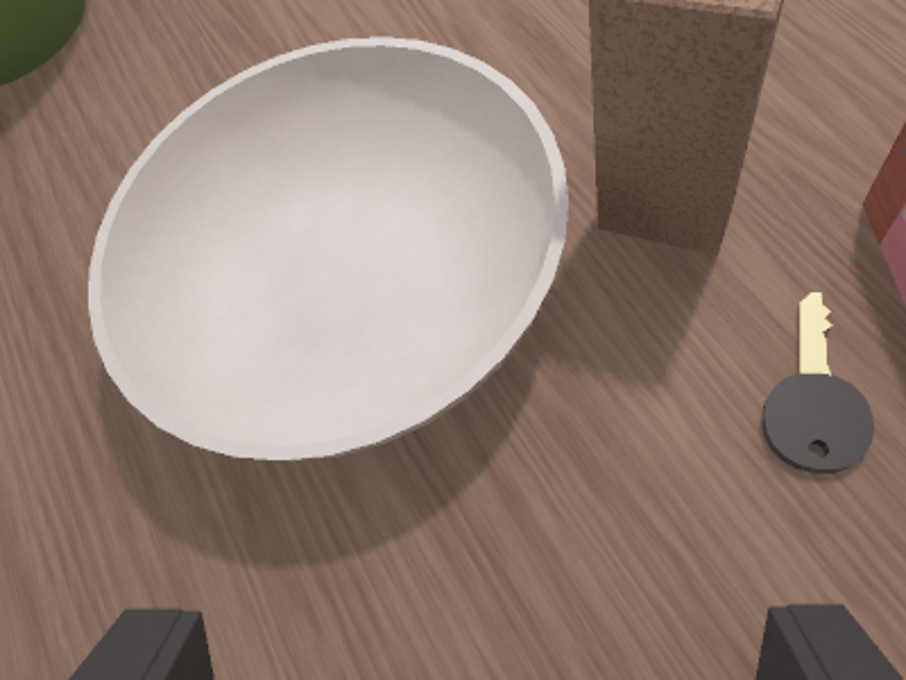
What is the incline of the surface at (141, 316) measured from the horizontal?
59 deg.
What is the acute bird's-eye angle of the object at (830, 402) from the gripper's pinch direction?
71 deg.
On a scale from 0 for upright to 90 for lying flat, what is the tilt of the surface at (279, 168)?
54 deg.
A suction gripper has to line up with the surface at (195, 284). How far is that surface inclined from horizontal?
37 deg.
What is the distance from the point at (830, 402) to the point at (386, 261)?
11 cm.
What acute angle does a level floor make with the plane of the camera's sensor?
29 deg.
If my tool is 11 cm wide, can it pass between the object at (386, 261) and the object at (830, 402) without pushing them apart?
No.
